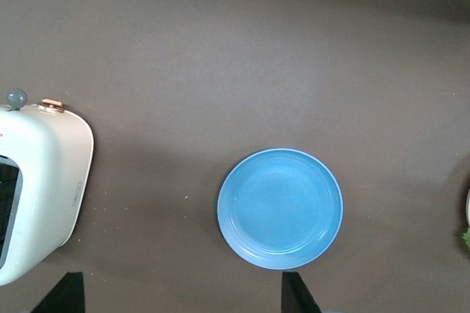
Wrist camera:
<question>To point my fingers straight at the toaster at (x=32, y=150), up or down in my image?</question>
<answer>Up.</answer>
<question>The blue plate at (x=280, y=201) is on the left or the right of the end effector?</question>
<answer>Right.</answer>
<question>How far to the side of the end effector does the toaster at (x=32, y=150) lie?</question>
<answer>7.6 inches to the left.</answer>
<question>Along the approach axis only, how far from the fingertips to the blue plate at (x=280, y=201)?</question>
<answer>15.1 inches.</answer>
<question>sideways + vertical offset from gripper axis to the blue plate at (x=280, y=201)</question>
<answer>5.3 inches to the right; 2.0 inches down.</answer>
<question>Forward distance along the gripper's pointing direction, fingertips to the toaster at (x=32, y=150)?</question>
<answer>9.1 inches.</answer>
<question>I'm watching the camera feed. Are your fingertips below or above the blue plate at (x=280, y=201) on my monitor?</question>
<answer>Below.</answer>
